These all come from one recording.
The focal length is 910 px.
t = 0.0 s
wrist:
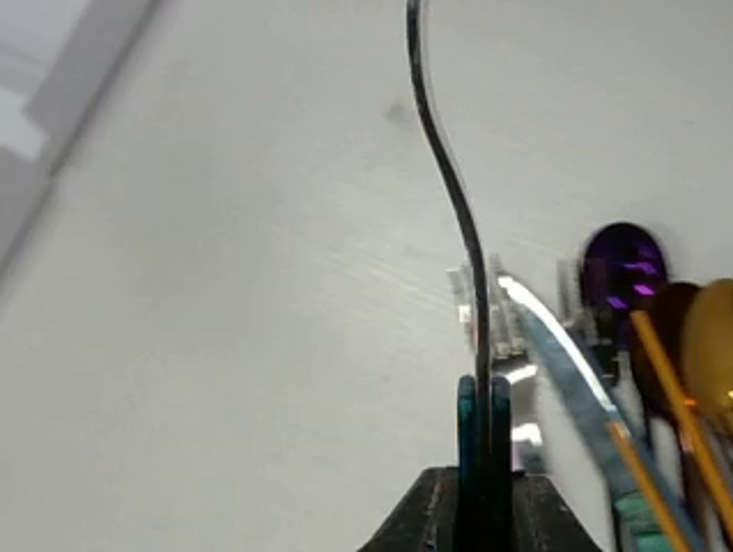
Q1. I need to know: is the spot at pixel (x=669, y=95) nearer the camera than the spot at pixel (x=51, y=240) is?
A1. yes

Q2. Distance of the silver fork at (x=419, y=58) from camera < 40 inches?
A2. yes

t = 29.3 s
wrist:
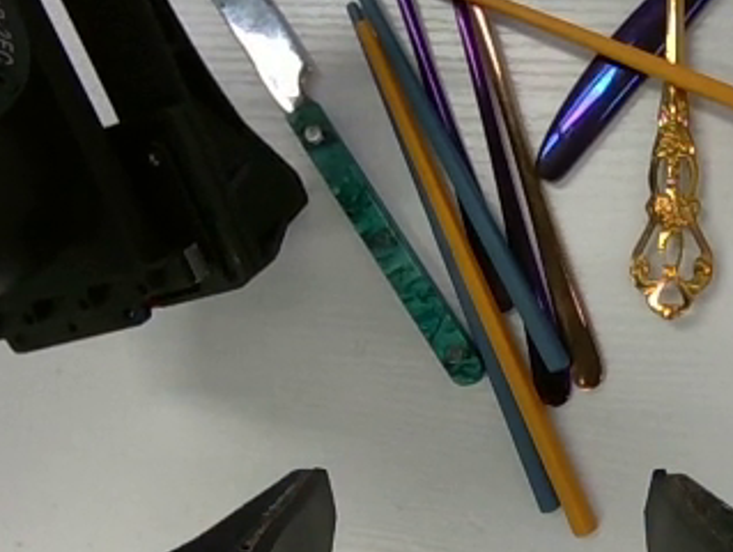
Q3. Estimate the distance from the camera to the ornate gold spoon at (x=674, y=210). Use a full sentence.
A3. The depth of the ornate gold spoon at (x=674, y=210) is 10.6 inches.

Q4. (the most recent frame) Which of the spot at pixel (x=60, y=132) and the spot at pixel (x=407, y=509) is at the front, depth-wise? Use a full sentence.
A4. The nearer to the camera, of the spot at pixel (x=60, y=132) and the spot at pixel (x=407, y=509), is the spot at pixel (x=60, y=132).

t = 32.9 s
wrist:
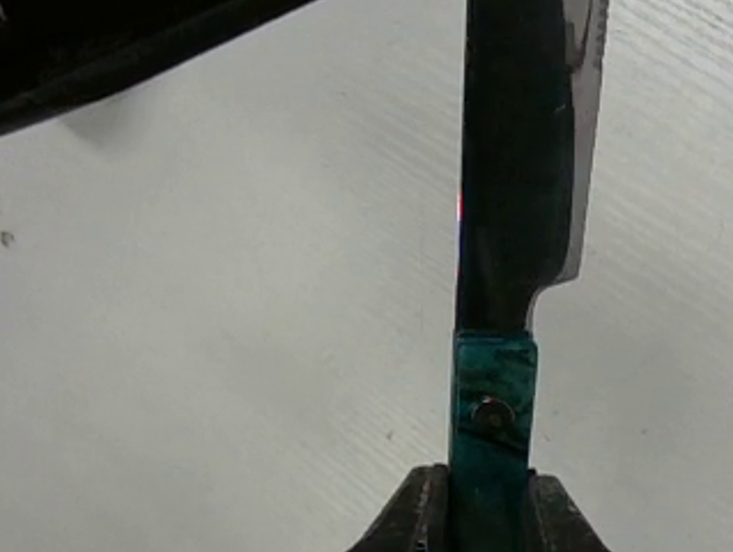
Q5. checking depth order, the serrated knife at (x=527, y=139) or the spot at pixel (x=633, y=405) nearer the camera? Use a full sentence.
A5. Comparing the serrated knife at (x=527, y=139) and the spot at pixel (x=633, y=405), the smaller distance from the camera belongs to the serrated knife at (x=527, y=139).

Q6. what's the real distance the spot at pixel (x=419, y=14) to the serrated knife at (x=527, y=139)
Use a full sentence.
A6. The distance from the spot at pixel (x=419, y=14) to the serrated knife at (x=527, y=139) is 8.6 inches.

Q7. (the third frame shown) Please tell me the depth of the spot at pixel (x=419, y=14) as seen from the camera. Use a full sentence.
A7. The spot at pixel (x=419, y=14) is at a depth of 12.8 inches.

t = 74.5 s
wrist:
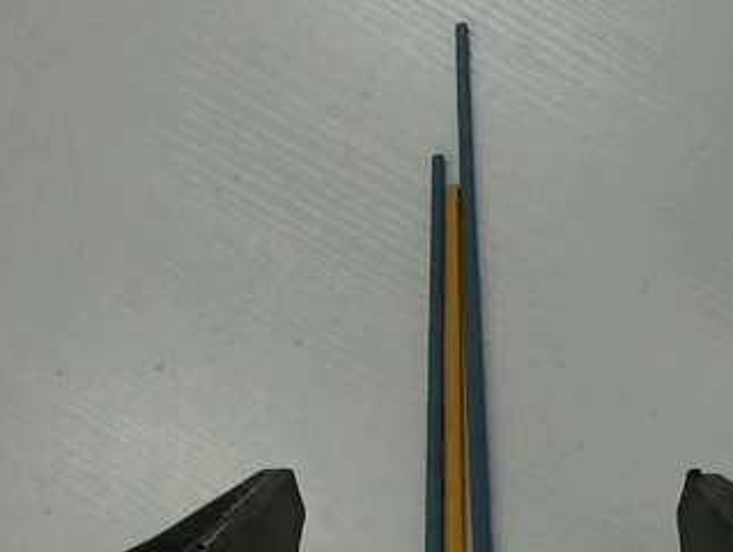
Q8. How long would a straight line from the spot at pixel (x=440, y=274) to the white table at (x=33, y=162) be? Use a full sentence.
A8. The 3D distance between the spot at pixel (x=440, y=274) and the white table at (x=33, y=162) comes to 6.1 inches.

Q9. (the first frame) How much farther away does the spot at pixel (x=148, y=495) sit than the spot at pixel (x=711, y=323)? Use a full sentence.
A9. The depth gap between the spot at pixel (x=711, y=323) and the farther spot at pixel (x=148, y=495) is 3.3 inches.

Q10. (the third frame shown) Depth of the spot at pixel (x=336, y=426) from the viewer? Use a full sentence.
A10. As far as I can tell, the spot at pixel (x=336, y=426) is 13.3 inches from the camera.

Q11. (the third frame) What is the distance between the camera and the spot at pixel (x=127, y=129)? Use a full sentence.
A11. The spot at pixel (x=127, y=129) appears at a camera distance of 15.0 inches.

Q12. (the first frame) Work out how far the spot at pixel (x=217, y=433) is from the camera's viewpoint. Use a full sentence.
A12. The spot at pixel (x=217, y=433) is at a depth of 17.0 inches.

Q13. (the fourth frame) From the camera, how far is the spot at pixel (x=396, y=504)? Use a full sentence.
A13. Relative to the camera, the spot at pixel (x=396, y=504) sits at a depth of 12.5 inches.

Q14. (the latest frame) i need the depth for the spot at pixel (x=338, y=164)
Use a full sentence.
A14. As far as I can tell, the spot at pixel (x=338, y=164) is 12.7 inches from the camera.

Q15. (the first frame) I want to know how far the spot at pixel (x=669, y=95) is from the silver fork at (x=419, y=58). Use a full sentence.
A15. distance from the spot at pixel (x=669, y=95) to the silver fork at (x=419, y=58) is roughly 4.9 inches

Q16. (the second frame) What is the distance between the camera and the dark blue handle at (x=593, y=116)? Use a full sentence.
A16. As far as I can tell, the dark blue handle at (x=593, y=116) is 11.2 inches from the camera.

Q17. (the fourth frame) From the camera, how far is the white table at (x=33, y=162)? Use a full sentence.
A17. The camera's distance to the white table at (x=33, y=162) comes out to 13.8 inches.

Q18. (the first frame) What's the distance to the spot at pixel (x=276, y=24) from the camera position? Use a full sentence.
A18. As far as I can tell, the spot at pixel (x=276, y=24) is 19.7 inches from the camera.

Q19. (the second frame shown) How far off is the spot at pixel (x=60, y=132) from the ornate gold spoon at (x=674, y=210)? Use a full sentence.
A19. distance from the ornate gold spoon at (x=674, y=210) to the spot at pixel (x=60, y=132) is roughly 6.7 inches

